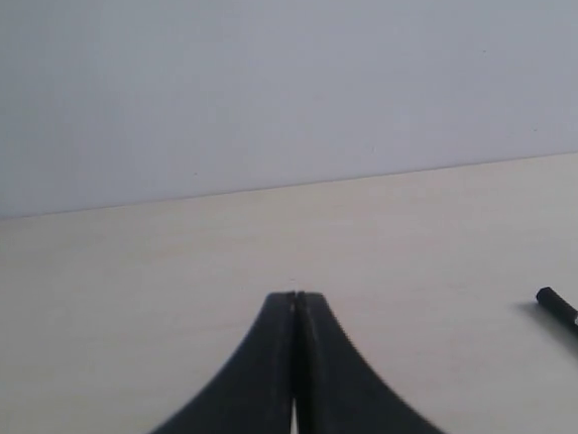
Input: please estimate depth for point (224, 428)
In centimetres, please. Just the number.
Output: 6.6
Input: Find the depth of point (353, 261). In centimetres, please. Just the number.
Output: 52.0
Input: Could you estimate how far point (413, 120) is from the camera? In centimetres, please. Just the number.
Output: 68.1
